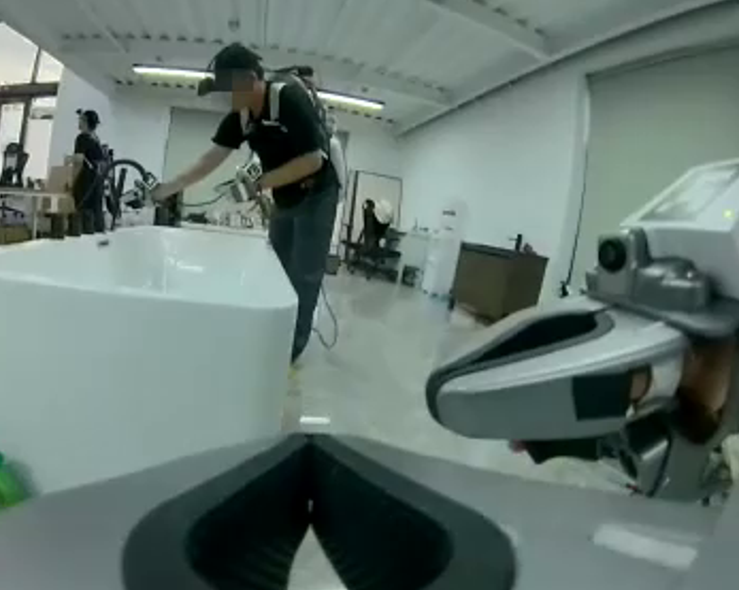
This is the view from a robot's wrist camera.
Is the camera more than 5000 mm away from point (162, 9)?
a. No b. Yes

a.

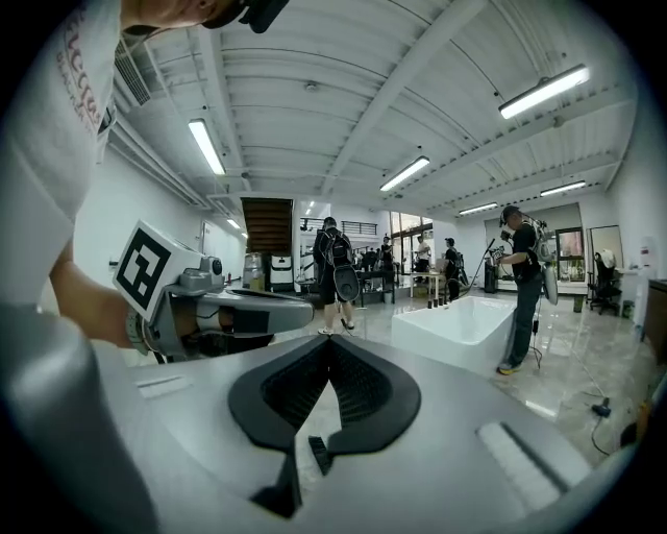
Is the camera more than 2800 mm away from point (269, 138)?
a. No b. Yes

a.

